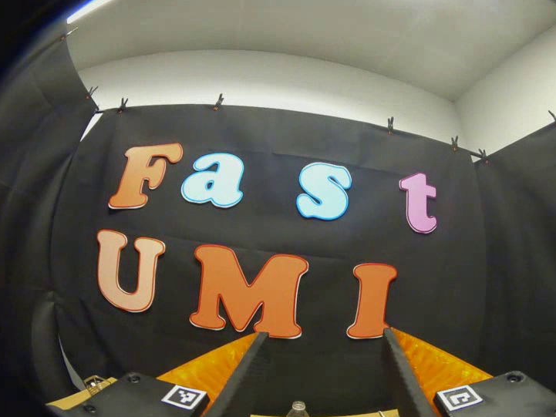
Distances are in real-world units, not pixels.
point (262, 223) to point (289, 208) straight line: 0.086 m
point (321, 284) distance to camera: 0.601 m
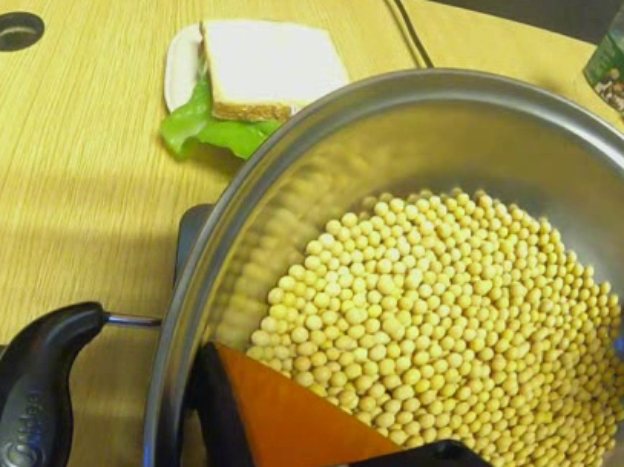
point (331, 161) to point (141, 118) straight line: 0.230 m
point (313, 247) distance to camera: 0.217 m
